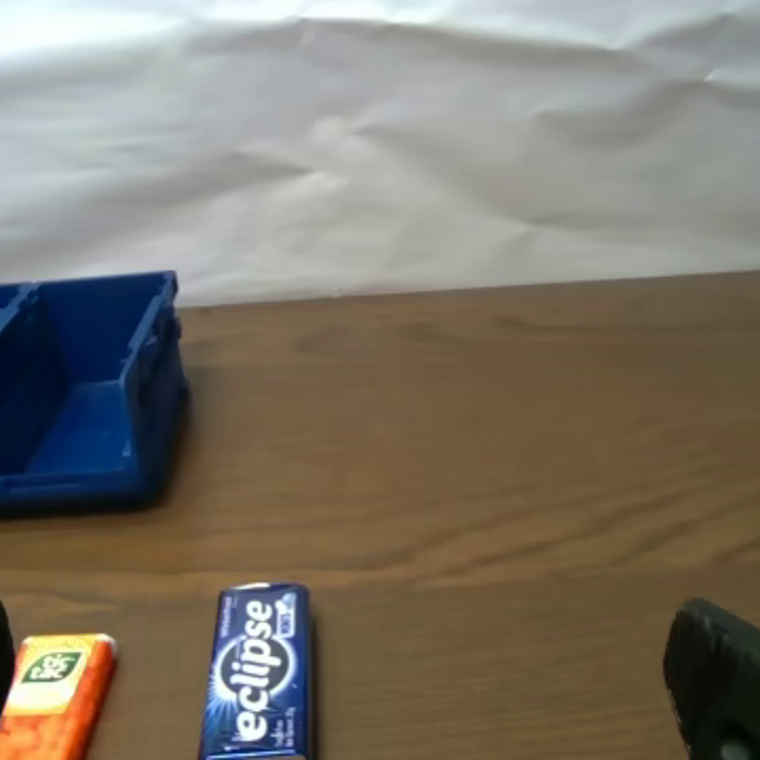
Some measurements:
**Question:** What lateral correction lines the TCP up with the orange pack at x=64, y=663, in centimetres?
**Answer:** Roughly 11.6 centimetres left for the orange pack at x=64, y=663.

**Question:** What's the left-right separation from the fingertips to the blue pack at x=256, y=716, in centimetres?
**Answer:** Should be 3.3 centimetres left.

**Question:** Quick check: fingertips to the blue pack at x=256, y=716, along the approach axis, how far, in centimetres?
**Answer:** Still 8.7 centimetres.

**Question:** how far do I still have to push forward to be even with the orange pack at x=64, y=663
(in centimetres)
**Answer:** I'd say 11.6 centimetres.

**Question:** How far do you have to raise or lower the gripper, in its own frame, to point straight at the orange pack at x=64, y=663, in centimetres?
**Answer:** The up/down offset of the orange pack at x=64, y=663 from the tool axis, in gripper coordinates, is 15.7 centimetres down.

